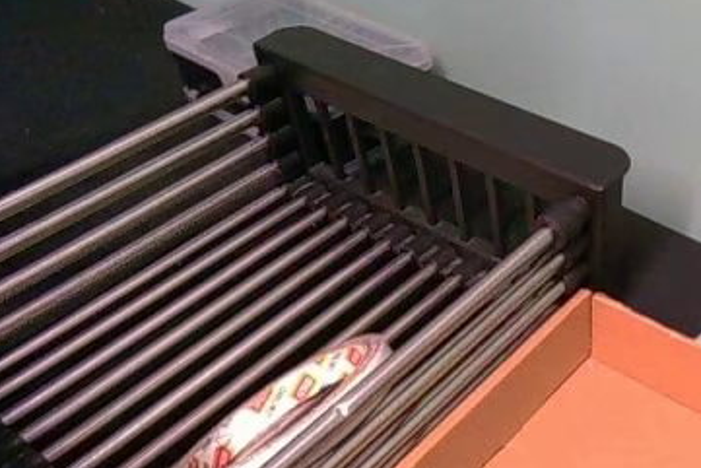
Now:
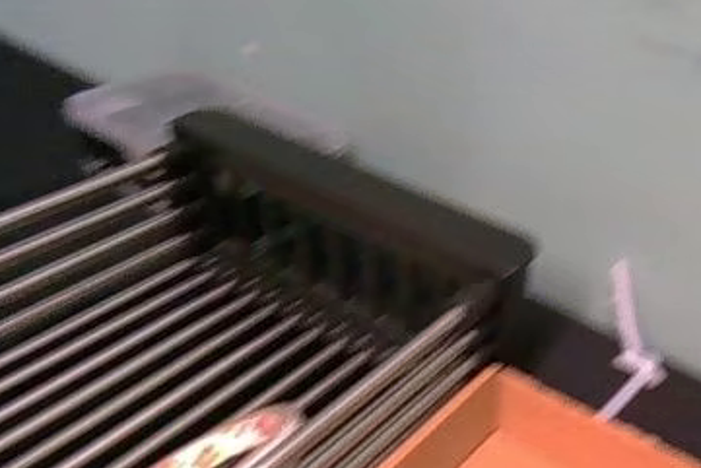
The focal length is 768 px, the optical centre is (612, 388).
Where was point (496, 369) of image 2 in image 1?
[585, 295]
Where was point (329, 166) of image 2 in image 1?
[413, 84]
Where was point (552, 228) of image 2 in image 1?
[644, 136]
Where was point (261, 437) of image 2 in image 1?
[354, 367]
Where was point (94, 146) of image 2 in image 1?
[187, 73]
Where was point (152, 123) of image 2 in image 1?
[241, 46]
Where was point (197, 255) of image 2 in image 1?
[289, 182]
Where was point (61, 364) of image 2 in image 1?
[168, 294]
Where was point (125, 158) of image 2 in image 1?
[216, 83]
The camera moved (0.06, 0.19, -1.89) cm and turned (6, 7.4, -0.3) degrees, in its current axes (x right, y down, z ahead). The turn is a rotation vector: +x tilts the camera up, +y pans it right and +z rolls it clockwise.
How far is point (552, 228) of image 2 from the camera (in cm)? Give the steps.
Match in image 1: (644, 136)
Lens distortion: small
Without the rotation = (644, 136) rotated by (-6, -7.4, 0.3) degrees = (546, 222)
Shift in x = 546 - 552 = -6 px, too small to triangulate
Depth by eye ≈ 43.2 cm
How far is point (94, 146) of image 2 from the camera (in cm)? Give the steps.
Match in image 1: (187, 73)
Lens distortion: too large to triangulate
Depth by eye ≈ 47.3 cm
